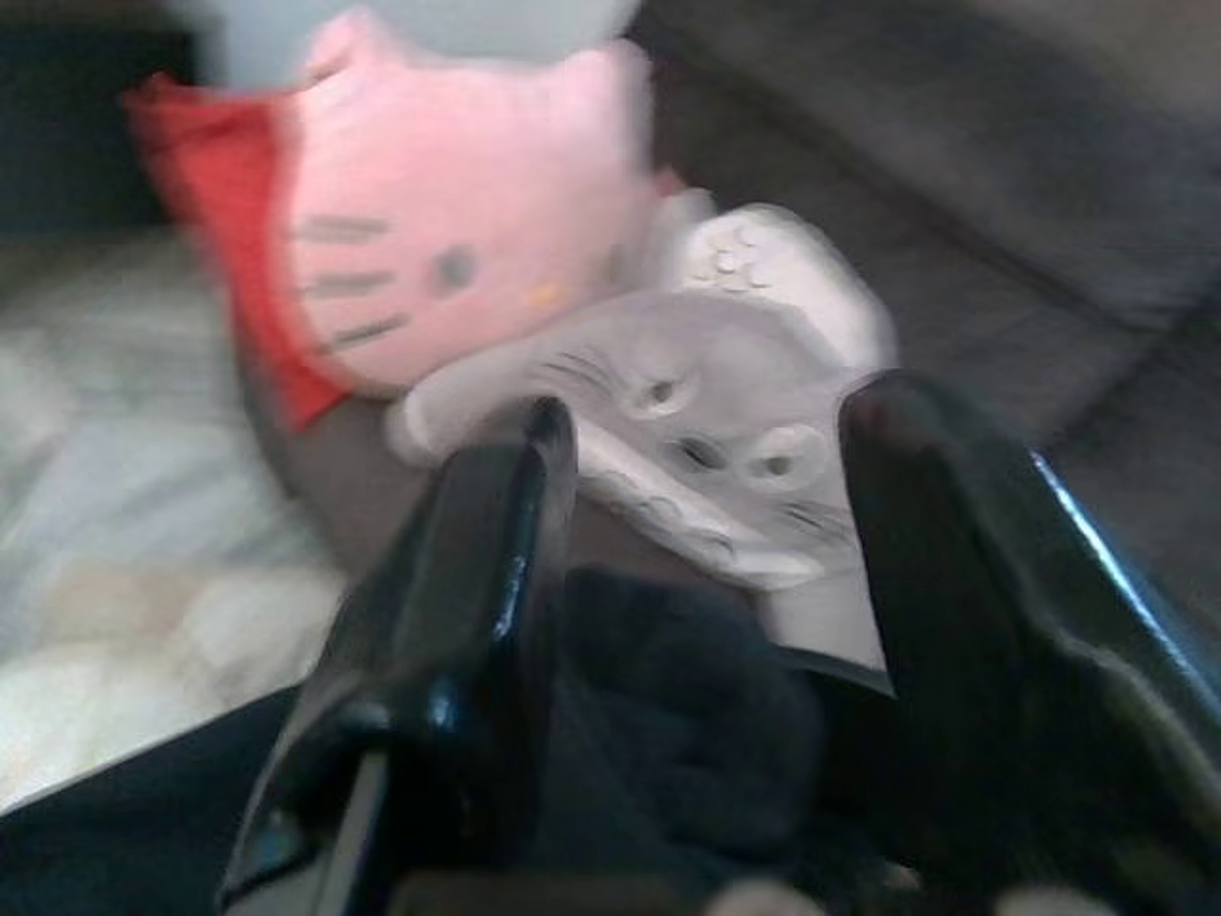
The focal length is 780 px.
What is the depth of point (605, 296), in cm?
85.8
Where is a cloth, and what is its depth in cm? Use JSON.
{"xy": [472, 199], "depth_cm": 73.7}
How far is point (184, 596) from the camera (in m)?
1.086
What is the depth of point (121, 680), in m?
0.973
